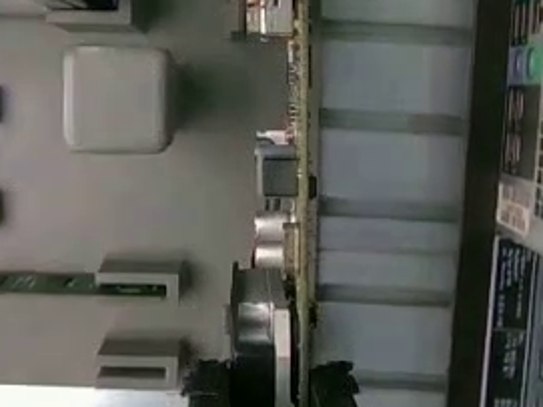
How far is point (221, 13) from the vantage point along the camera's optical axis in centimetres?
33.9

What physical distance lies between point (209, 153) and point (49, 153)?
0.071 metres

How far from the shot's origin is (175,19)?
0.339 m

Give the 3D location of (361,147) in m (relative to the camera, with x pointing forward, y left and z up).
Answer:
(0.356, -0.040, 0.025)

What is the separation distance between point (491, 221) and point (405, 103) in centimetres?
6.3

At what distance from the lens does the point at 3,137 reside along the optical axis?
34.2cm

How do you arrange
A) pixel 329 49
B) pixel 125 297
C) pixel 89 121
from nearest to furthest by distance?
pixel 89 121
pixel 125 297
pixel 329 49

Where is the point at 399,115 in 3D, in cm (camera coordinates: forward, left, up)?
(35.4, -5.7, 4.0)

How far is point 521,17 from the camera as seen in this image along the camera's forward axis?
321 millimetres

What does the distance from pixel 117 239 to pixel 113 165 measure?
0.033 metres

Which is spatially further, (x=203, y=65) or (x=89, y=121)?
(x=203, y=65)

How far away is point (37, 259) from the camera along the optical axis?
35.0cm

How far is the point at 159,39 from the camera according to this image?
340 mm

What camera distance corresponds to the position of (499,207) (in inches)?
13.34

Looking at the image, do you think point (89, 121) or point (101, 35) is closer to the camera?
point (89, 121)

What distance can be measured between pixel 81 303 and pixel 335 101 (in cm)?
14.5

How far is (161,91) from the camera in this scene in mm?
205
